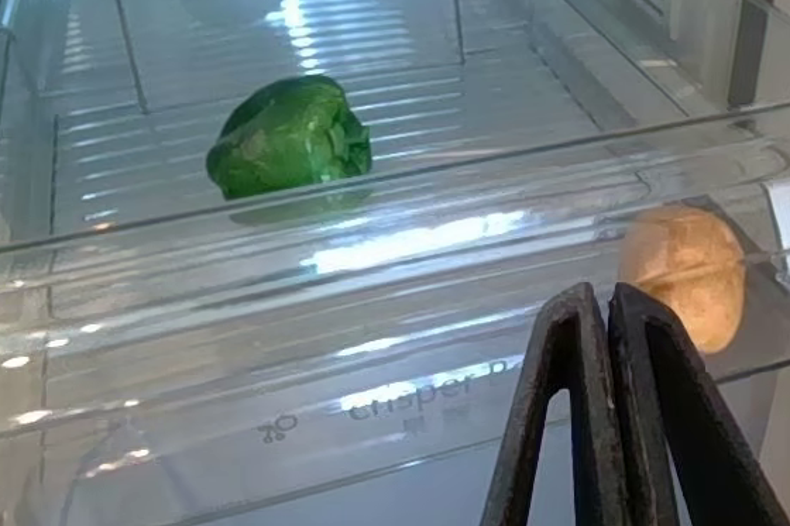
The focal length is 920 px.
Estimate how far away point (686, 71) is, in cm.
60.3
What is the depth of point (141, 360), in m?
0.344
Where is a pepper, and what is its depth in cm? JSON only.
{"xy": [288, 138], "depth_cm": 50.7}
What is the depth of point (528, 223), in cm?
37.4
